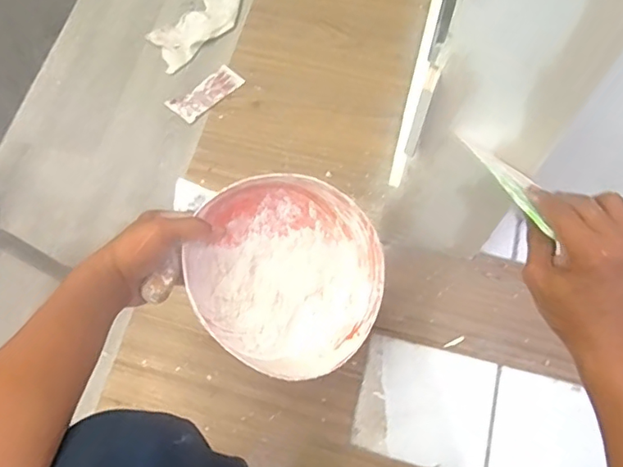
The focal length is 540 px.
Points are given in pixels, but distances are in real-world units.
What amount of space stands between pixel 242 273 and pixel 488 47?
1.105 feet

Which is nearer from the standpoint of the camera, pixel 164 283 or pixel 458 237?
pixel 164 283

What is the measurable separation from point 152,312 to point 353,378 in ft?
0.95

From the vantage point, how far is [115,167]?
2.713 feet

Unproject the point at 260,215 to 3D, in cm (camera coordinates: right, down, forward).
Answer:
(-5.7, -2.0, 60.3)

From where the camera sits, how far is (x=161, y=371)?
28.80 inches

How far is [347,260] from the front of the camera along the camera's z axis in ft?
2.10

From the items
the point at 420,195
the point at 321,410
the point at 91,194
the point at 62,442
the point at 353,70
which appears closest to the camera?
the point at 62,442

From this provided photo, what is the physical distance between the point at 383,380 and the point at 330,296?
0.17 m

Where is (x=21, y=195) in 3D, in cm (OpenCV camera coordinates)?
(-43.9, -5.8, 83.2)

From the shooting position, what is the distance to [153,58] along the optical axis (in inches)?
35.92

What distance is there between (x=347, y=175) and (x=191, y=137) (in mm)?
256

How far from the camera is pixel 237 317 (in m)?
0.58

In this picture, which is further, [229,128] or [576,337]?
[229,128]

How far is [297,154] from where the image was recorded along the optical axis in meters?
0.85

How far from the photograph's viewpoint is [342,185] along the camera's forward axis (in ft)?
2.69

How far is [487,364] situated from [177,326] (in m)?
0.42

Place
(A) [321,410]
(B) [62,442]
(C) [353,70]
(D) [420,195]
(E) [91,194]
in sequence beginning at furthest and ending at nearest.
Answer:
(C) [353,70] → (E) [91,194] → (A) [321,410] → (D) [420,195] → (B) [62,442]

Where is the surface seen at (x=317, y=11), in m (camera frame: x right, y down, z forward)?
(0.011, -0.392, 0.955)

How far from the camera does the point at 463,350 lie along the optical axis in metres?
0.73

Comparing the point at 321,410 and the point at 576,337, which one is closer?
the point at 576,337

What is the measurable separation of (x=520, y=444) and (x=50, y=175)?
80.5 centimetres

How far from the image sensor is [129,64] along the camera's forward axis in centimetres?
90.7
